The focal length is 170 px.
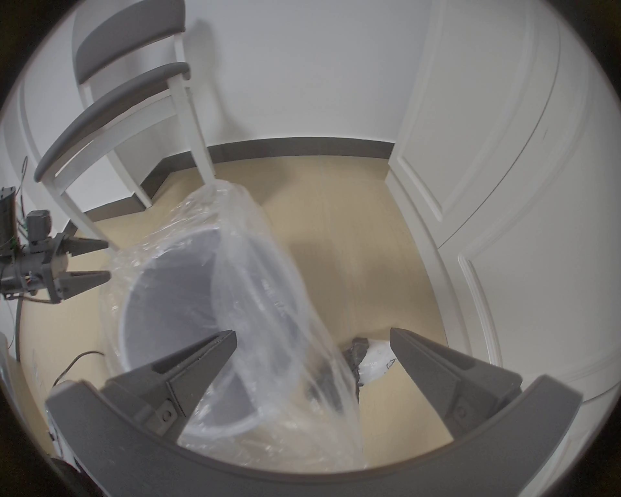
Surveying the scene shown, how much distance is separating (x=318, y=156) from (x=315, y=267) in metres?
0.575

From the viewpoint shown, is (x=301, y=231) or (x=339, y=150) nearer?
(x=301, y=231)

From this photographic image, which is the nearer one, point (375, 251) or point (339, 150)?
point (375, 251)

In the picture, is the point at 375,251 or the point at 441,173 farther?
the point at 375,251

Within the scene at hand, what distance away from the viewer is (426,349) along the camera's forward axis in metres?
0.060

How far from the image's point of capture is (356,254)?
1.510 ft

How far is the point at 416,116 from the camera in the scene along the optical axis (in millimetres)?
363

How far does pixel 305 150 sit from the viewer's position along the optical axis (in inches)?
28.01

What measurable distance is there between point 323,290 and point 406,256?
0.897 feet

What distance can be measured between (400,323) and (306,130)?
0.784 meters

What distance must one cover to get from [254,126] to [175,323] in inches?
29.60

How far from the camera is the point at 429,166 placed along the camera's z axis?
0.364 m

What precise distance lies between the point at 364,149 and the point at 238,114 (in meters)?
0.588

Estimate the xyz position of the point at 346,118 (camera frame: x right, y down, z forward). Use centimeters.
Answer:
(15.3, -55.3, 59.4)

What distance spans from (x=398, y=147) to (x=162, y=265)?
2.303ft

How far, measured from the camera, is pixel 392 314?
1.221 ft

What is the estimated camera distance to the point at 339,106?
0.548 meters

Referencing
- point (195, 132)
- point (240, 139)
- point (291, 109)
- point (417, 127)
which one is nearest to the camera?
point (195, 132)

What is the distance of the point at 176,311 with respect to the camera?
188 mm

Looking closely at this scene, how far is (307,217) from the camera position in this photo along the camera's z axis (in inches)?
20.74

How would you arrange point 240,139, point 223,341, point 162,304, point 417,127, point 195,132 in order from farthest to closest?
1. point 240,139
2. point 417,127
3. point 195,132
4. point 162,304
5. point 223,341

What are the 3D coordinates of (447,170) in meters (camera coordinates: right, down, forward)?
(0.322, -0.185, 0.303)

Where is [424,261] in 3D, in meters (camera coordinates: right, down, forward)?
(0.340, 0.036, 0.440)
